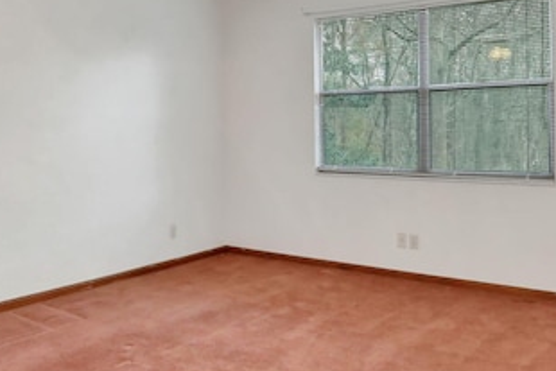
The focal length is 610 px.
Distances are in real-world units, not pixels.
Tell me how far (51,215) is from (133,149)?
3.12 ft

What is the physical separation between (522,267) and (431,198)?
78 centimetres

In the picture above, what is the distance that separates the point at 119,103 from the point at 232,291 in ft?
5.57

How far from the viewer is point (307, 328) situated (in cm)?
373

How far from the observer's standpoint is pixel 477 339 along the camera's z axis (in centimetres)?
364

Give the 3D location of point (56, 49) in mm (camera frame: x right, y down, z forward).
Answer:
(-1583, -973, 4128)

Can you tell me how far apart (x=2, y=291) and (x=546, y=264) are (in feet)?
12.1

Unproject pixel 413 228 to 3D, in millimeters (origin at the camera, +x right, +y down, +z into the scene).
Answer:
(1039, 320, 5000)

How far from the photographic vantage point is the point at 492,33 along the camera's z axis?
461 cm

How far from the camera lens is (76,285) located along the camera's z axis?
14.4 ft

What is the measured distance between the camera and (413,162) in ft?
16.4

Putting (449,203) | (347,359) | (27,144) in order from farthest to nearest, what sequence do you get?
(449,203), (27,144), (347,359)

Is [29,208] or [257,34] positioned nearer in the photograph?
[29,208]

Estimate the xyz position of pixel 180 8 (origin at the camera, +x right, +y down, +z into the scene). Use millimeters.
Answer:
(-874, -1590, 5258)

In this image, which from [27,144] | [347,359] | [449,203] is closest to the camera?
[347,359]

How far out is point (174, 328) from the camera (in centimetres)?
365

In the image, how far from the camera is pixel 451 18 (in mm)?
4740

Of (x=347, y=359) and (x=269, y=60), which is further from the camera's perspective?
(x=269, y=60)

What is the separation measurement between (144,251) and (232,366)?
2.12 m

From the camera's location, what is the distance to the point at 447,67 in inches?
189

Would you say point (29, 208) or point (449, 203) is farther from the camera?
point (449, 203)

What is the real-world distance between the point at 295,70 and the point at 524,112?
1.89 m

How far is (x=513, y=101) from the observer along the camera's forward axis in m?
4.56
